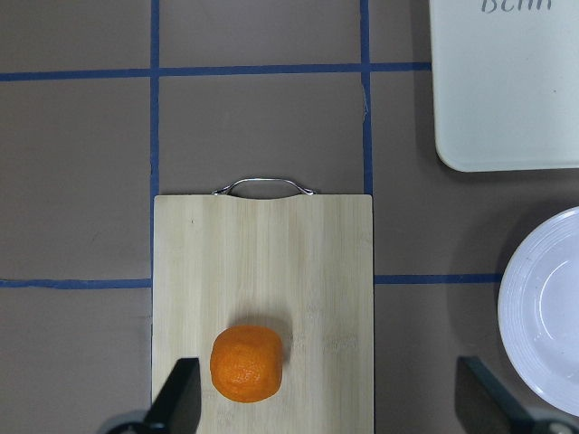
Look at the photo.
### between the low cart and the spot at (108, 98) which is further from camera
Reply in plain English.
I don't see the low cart anywhere in the frame.

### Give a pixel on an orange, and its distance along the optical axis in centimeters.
(246, 362), 39 centimetres

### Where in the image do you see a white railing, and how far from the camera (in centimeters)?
I don't see any white railing in this image.

